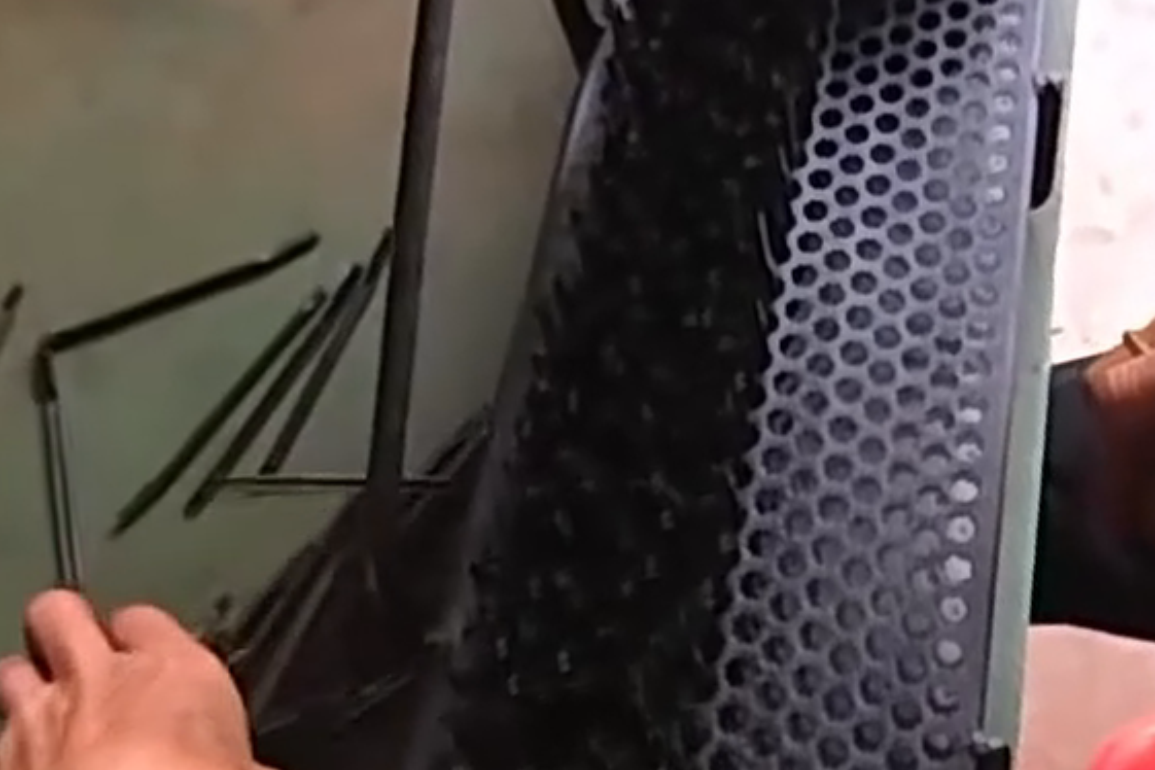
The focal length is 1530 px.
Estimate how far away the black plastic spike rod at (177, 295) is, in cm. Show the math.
Endpoints: (34, 354), (319, 245)
Physical size: about 11.2 cm
Size in the image = sqrt((319 - 34)^2 + (354 - 245)^2) = 305 px
Depth = focal length * physical size / size in the image = 1530 * 11.2 / 305 = 56.2 cm
